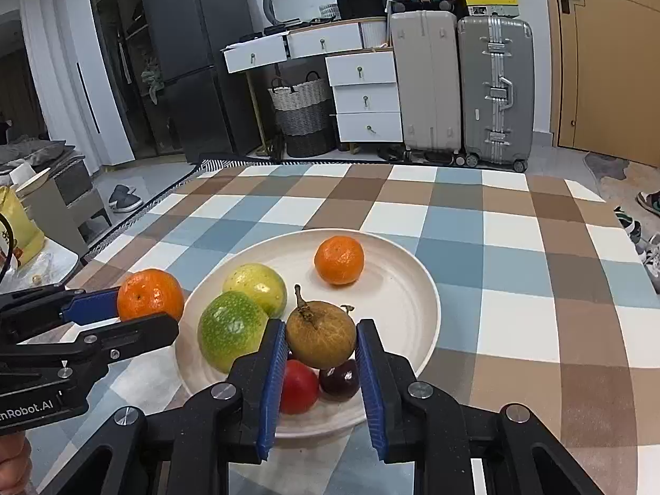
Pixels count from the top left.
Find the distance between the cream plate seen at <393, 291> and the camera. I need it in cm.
About 25.4 centimetres.
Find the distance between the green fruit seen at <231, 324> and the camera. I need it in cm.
About 18.1 centimetres.
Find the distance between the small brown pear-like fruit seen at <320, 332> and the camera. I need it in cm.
About 10.9 centimetres.
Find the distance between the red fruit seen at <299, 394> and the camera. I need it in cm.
About 17.3 centimetres.
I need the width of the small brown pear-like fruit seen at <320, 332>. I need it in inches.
About 1.0 inches.
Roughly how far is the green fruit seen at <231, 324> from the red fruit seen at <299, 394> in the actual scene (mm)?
About 56 millimetres.
